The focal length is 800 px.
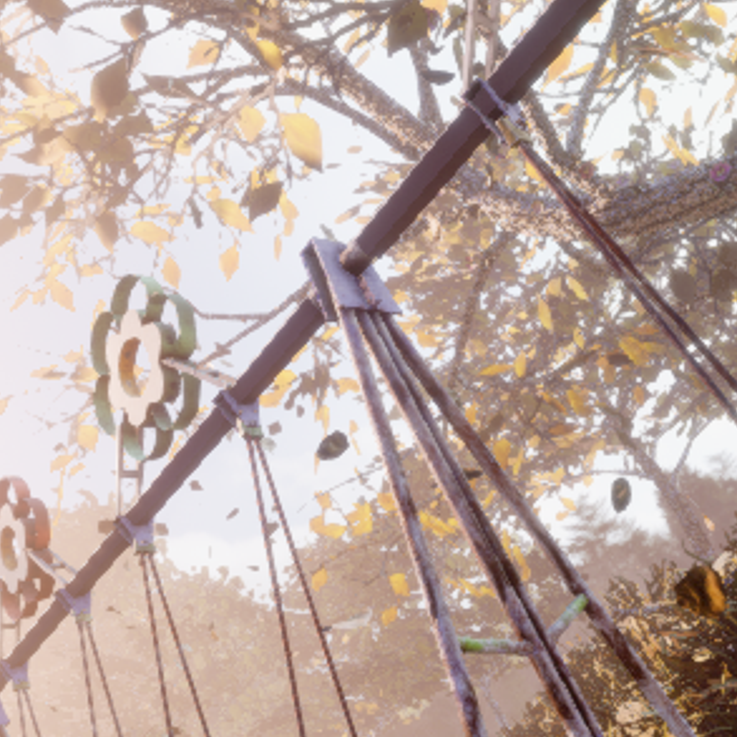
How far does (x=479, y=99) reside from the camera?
3.42m

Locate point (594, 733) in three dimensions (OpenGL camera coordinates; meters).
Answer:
(0.89, -1.44, -2.99)

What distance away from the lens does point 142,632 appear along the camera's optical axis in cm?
4549

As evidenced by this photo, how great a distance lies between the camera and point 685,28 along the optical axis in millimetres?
20862

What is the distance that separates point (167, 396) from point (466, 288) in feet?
132

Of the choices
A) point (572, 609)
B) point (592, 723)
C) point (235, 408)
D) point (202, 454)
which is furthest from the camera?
point (202, 454)

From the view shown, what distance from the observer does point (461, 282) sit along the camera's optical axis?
4428 cm

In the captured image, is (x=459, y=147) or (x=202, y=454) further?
(x=202, y=454)

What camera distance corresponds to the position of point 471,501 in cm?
345

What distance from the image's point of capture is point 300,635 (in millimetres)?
55133

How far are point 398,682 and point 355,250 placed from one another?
46.8m

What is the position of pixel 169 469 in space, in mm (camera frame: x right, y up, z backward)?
(-1227, -650, -4916)

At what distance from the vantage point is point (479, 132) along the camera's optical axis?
3.48 metres

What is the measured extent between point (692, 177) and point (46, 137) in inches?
493

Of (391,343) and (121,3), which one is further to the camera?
(121,3)

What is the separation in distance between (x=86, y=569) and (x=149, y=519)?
2.70 ft

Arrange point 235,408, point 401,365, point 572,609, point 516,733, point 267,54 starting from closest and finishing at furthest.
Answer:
point 572,609
point 401,365
point 235,408
point 267,54
point 516,733

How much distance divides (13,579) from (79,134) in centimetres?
1413

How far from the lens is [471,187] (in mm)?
17589

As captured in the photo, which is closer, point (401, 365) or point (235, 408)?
point (401, 365)

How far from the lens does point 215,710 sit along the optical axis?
5323 centimetres

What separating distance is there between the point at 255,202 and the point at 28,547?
33.3 feet

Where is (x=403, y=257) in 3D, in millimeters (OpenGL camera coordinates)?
(1872, 5566, -44495)
